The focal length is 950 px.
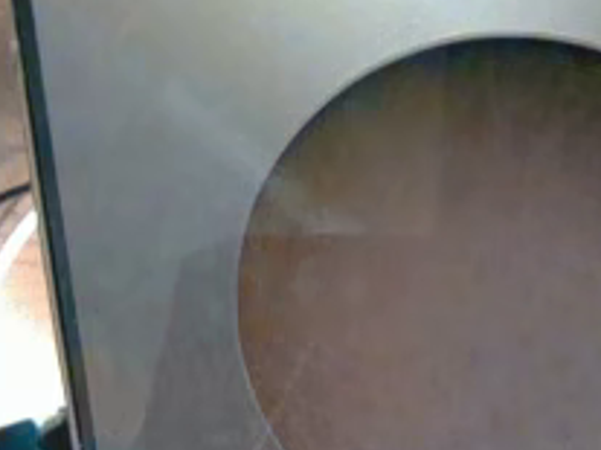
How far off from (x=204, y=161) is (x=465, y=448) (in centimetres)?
3.3

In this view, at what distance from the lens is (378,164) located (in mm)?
78

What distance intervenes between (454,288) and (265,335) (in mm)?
17

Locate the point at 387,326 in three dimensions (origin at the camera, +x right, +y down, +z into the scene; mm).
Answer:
(8, 9, 81)

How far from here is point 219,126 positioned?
3.15 inches

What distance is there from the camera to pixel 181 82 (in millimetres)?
80

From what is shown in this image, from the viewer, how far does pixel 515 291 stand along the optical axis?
77mm

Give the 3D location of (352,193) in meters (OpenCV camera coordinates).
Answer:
(0.005, -0.003, 0.079)

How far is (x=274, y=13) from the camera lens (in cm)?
7.7

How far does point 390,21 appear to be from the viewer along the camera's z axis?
75 mm

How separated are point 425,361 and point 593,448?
1.7cm

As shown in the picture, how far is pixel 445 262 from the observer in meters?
0.078

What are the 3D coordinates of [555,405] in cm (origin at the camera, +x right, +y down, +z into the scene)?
(2.2, 1.5, 7.8)

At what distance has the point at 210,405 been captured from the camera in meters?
0.086

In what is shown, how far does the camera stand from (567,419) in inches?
3.07

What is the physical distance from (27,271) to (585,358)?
0.621 meters

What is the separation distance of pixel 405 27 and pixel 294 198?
17 mm

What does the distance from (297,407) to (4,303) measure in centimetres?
62.0
